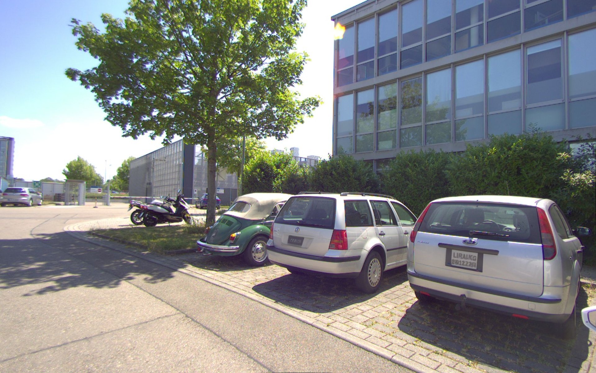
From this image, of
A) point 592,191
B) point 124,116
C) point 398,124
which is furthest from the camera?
point 398,124

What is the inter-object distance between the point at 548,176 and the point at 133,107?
38.2 ft

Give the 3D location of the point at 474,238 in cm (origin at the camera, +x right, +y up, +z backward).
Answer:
(187, -51, -328)

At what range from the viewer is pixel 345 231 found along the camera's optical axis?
430 cm

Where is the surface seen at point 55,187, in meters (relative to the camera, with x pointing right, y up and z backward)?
(-34.27, 0.20, -42.80)

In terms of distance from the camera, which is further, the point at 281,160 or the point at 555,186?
the point at 281,160

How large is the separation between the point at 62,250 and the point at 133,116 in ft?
14.0

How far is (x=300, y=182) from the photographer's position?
1392 centimetres

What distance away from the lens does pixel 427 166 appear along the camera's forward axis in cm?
998

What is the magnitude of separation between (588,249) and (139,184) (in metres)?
66.6

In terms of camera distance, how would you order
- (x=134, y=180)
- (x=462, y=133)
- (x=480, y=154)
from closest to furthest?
(x=480, y=154) < (x=462, y=133) < (x=134, y=180)

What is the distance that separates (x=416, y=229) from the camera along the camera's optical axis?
3.82 m

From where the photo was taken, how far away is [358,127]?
52.0 feet

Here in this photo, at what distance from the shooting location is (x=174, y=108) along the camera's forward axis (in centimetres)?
883

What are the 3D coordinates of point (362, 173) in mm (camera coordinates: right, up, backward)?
(2426, 558, -11856)

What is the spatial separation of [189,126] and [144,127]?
4.97ft

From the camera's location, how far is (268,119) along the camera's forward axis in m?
10.8

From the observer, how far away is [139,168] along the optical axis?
200 feet

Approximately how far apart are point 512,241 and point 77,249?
28.8 feet

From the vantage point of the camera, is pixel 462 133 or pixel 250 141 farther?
pixel 250 141

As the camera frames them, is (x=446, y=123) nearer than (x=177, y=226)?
No

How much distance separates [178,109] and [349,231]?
267 inches

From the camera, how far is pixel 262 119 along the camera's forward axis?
1193 centimetres
